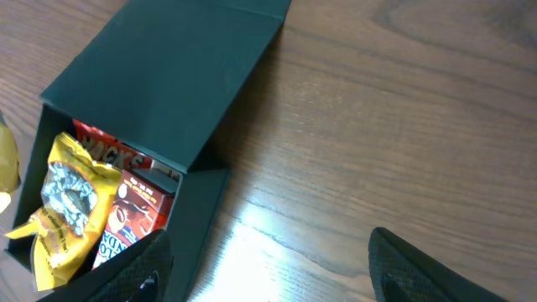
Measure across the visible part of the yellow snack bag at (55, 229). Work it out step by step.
True span ≈ 12.7 cm
Opposite edges: (34, 272), (91, 159)
Apparent span = √((91 - 34)² + (272 - 159)²) = 127 px
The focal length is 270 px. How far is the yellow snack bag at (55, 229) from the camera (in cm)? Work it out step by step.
Distance = focal length · true span / apparent span = 270 · 12.7 / 127 = 27.0 cm
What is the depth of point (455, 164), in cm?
22.7
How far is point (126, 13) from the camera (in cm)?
32.0
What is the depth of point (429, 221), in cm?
23.4
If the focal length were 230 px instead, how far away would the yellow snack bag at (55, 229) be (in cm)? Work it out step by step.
Distance = focal length · true span / apparent span = 230 · 12.7 / 127 = 23.0 cm
